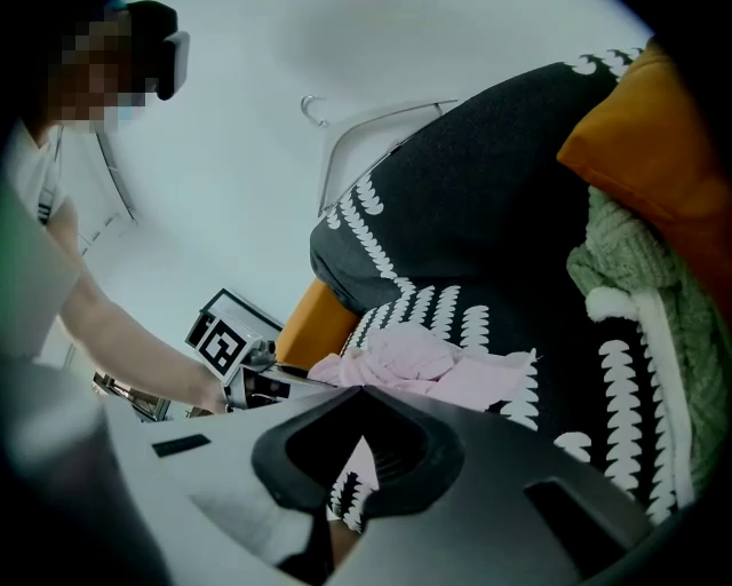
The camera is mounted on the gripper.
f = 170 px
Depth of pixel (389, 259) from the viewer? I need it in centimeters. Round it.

Around 41 cm.

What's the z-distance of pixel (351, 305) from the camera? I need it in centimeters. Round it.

The camera is 58 cm from pixel (351, 305).

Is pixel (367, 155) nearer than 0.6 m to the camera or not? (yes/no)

Yes.

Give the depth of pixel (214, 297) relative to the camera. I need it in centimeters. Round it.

About 125 cm from the camera.

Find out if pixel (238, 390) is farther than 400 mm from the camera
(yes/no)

No.

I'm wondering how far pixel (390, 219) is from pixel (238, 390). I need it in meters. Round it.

About 0.40 m.

